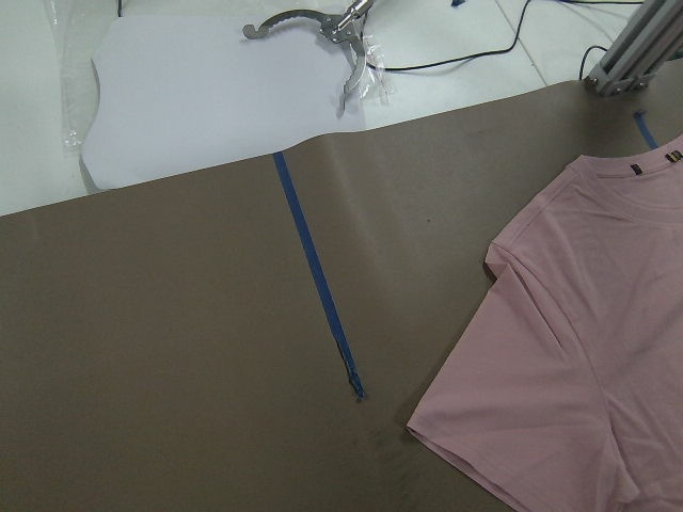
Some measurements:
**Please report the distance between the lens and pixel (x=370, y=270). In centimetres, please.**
It's roughly 46 centimetres from the lens.

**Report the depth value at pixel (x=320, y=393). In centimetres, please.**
Somewhere near 41 centimetres.

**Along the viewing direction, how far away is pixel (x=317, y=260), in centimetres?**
About 46 centimetres.

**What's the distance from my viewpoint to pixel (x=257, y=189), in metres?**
Close to 0.48 metres.

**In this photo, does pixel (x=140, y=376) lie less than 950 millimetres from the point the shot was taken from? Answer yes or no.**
Yes

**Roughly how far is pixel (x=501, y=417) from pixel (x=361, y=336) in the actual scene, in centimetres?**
Around 14 centimetres, point to point.

